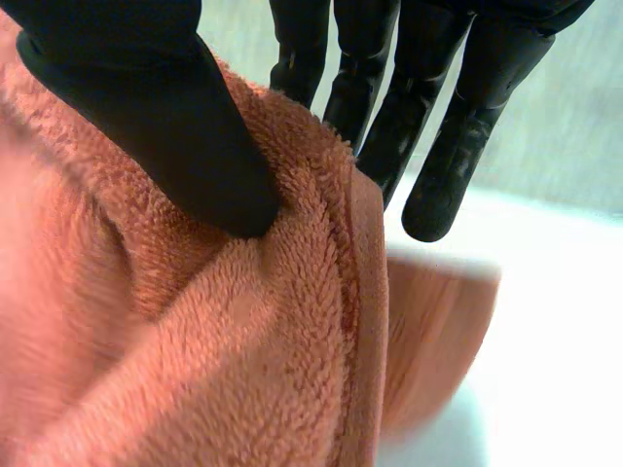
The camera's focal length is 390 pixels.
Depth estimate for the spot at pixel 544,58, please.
20.3 inches
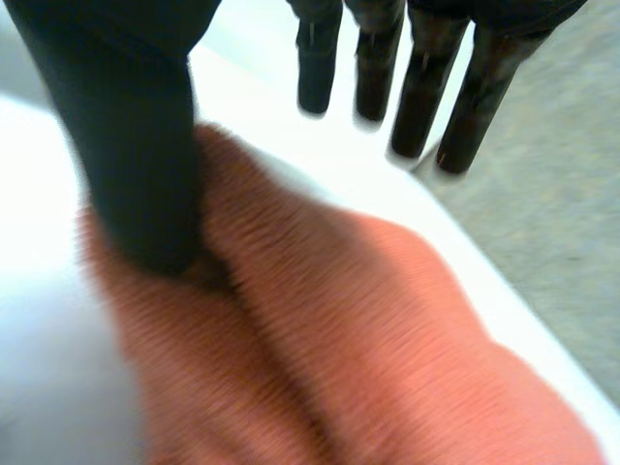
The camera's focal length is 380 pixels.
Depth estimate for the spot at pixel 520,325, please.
21.3 inches
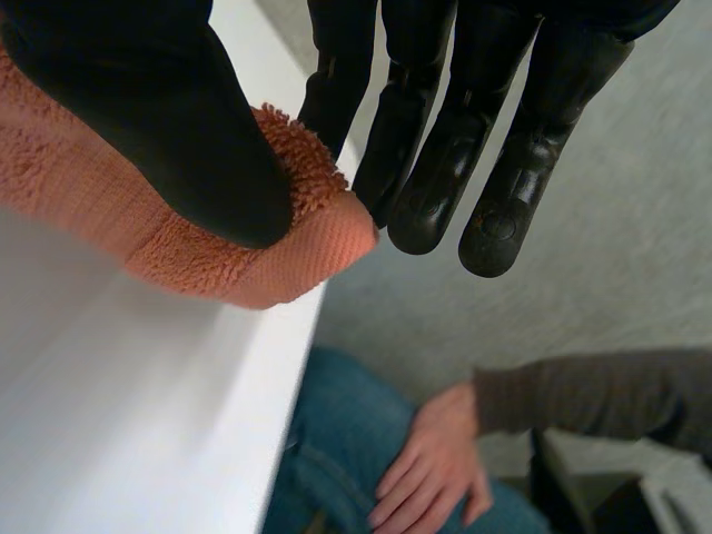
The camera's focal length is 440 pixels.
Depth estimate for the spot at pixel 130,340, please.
8.0 inches
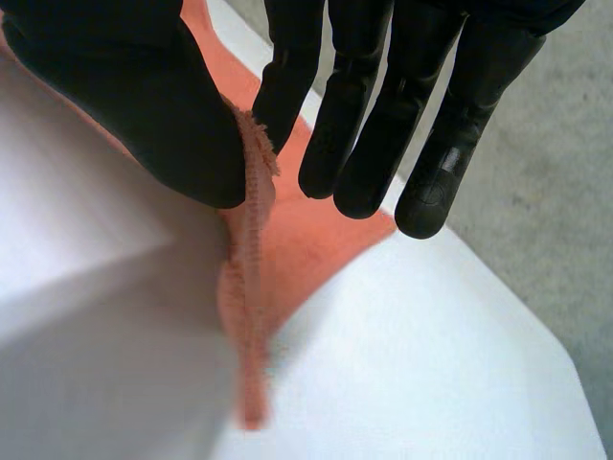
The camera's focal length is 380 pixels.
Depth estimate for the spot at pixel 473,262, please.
23.4 inches
